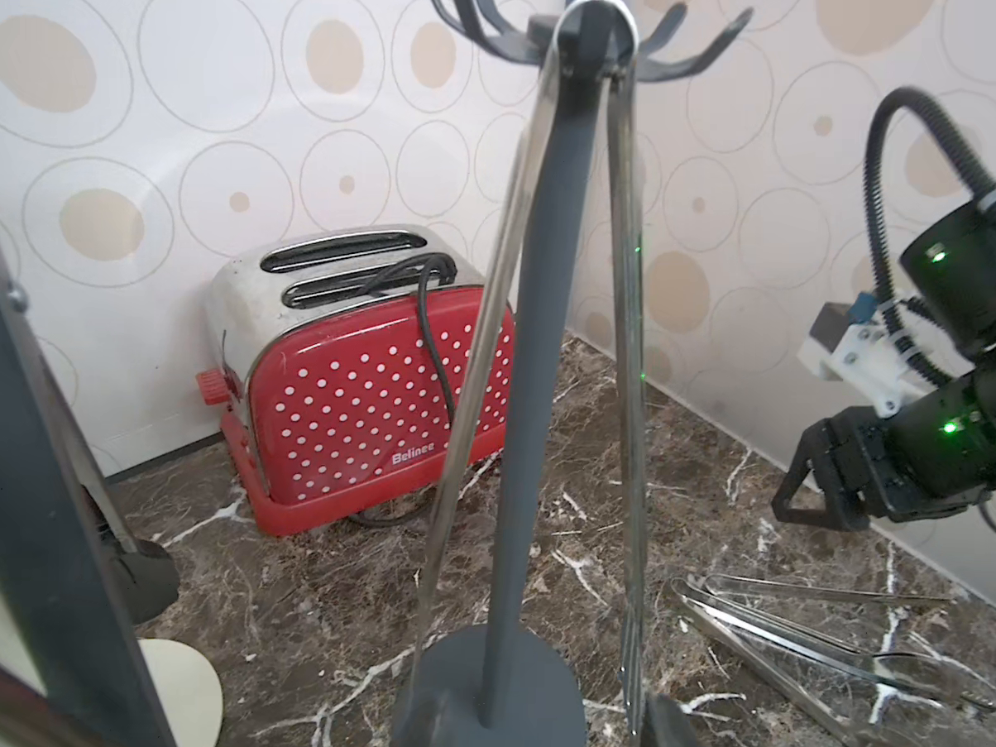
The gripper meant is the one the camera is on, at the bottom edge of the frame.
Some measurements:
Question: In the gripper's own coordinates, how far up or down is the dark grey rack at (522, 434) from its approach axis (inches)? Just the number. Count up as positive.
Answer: -1.0

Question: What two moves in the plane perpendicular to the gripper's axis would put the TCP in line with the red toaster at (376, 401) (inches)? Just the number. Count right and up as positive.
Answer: [-5.6, -4.6]

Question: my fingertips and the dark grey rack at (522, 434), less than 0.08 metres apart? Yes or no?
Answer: No.

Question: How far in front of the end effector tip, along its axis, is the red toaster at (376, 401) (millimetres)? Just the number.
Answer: 365

